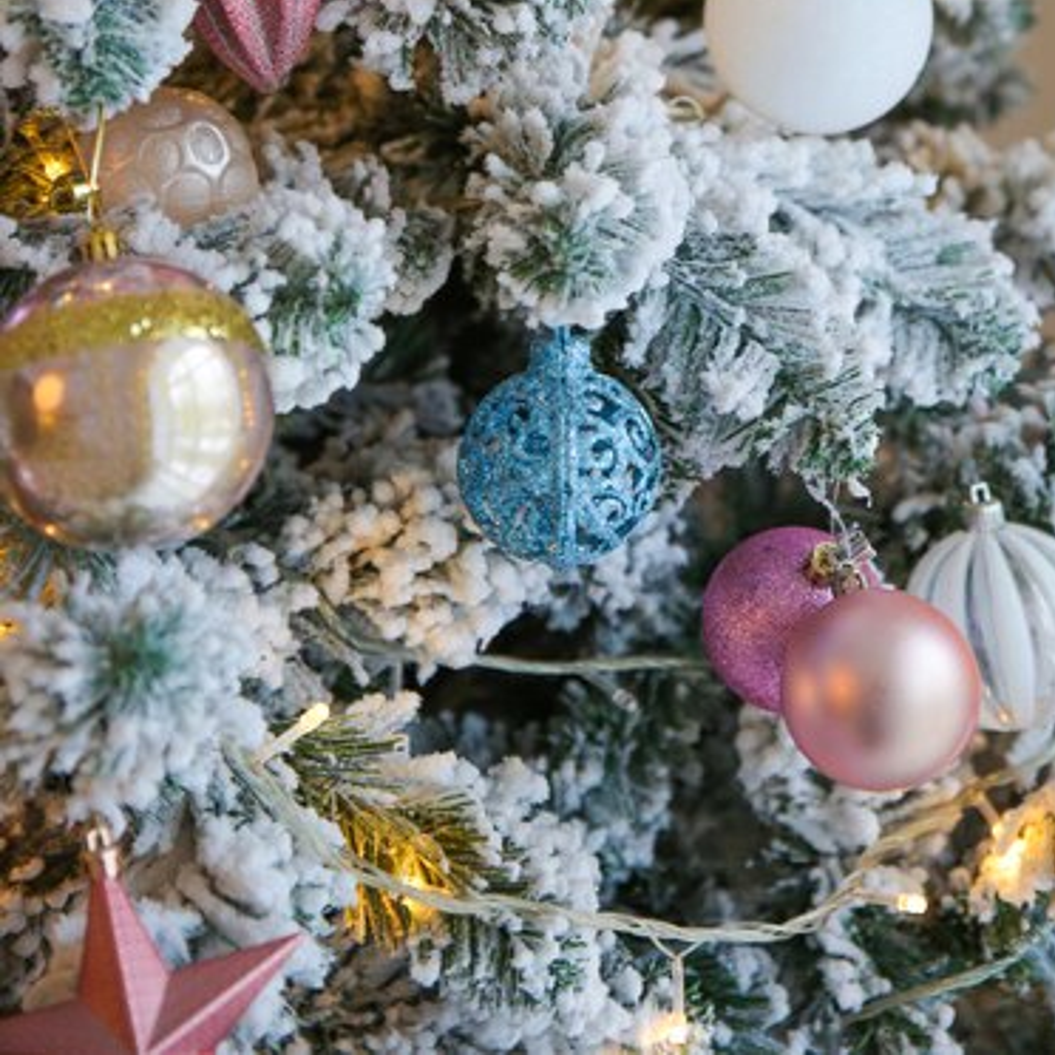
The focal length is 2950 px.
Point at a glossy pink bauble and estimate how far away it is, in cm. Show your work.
Location: (880, 690)
Opposite edges: (835, 599), (928, 781)
Size in the image = sqrt((928 - 835)**2 + (781 - 599)**2) = 204 px
True size ~ 6.2 cm
Depth = focal length * true size / size in the image = 2950 * 6.2 / 204 = 89.7 cm
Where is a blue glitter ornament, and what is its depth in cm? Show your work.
Location: (560, 458)
Opposite edges: (551, 565), (568, 333)
Size in the image = sqrt((568 - 551)**2 + (565 - 333)**2) = 233 px
True size ~ 7.1 cm
Depth = focal length * true size / size in the image = 2950 * 7.1 / 233 = 89.9 cm
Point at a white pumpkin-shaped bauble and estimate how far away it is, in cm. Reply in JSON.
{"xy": [1016, 613], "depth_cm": 95.5}
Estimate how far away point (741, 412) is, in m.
0.904
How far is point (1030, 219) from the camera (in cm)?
110.2
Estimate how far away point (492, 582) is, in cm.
93.2
